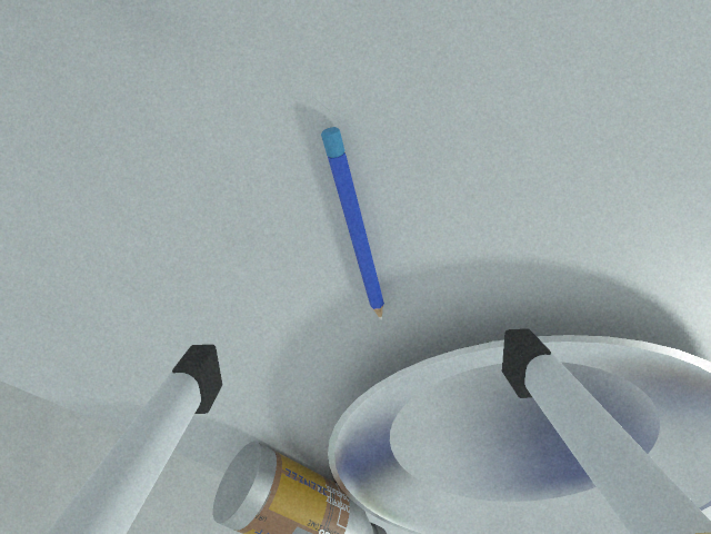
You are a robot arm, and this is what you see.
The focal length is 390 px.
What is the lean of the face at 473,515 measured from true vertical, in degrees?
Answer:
65
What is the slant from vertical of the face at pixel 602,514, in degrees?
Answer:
63
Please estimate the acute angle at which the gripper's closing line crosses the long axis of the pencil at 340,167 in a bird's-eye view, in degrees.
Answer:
79
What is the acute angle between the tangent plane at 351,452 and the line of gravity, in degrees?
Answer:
61
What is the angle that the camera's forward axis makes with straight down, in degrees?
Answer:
37
